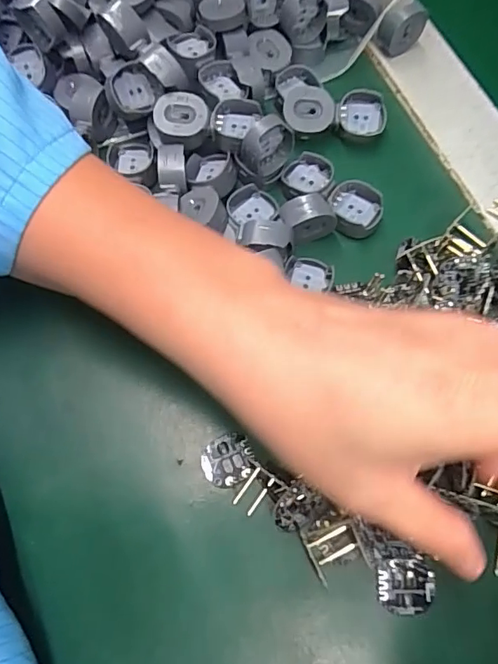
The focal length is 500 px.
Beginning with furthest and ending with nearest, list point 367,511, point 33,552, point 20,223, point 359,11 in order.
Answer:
1. point 359,11
2. point 33,552
3. point 20,223
4. point 367,511

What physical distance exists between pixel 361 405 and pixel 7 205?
0.476ft

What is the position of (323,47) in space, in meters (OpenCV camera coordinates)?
(0.045, -0.173, 0.305)

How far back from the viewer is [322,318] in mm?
161

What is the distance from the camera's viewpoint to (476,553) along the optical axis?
0.555ft

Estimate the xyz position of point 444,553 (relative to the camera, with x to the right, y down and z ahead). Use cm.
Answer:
(6.5, 7.4, 16.8)

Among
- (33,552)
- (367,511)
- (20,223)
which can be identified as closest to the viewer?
(367,511)

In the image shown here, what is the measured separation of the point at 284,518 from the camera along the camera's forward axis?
0.21 metres

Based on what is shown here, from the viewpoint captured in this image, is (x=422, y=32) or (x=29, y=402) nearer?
(x=29, y=402)

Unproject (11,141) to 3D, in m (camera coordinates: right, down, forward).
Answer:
(-0.087, -0.070, 0.184)

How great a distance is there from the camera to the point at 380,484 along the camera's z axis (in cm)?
15.1

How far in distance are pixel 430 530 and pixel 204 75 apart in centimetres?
25.1

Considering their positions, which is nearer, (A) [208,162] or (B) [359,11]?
(A) [208,162]

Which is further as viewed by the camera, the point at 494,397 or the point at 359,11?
the point at 359,11

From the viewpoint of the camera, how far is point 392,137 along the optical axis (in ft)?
0.96

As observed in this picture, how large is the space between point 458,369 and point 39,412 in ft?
0.63

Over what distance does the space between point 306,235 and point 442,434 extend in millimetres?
149

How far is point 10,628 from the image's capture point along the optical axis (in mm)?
175

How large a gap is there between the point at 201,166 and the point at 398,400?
18.4cm

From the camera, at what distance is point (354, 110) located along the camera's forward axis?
28.1cm

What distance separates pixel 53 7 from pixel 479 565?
0.32m

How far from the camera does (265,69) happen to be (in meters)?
0.29

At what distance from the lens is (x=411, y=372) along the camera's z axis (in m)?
0.14
